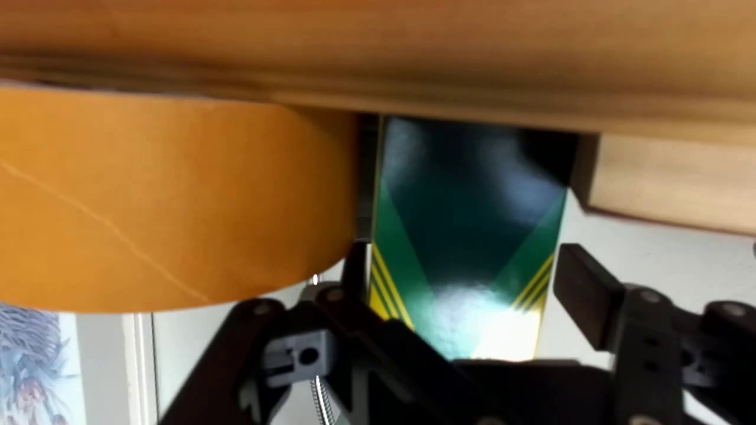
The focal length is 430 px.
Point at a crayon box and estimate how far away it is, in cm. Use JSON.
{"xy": [466, 219], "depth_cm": 13.0}
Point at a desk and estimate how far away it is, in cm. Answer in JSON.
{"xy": [378, 54], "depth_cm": 7.6}
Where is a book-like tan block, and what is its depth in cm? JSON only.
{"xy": [673, 179], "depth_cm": 9.0}
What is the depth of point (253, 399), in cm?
8.8
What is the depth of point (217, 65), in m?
0.094
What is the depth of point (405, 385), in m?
0.081
